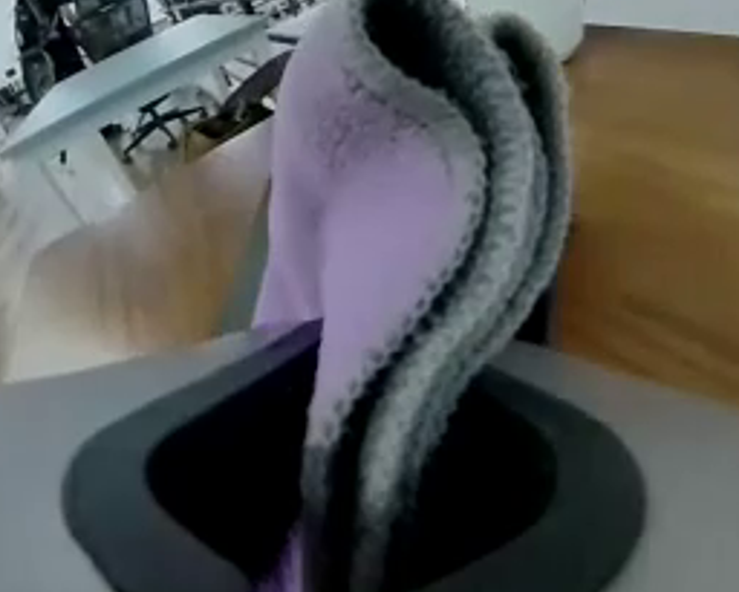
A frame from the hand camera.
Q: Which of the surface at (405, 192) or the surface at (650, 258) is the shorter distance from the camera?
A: The surface at (405, 192), by the look of it.
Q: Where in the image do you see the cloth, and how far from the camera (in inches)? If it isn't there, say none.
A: (391, 223), 3.1 inches
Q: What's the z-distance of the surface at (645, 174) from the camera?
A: Roughly 9.4 inches.
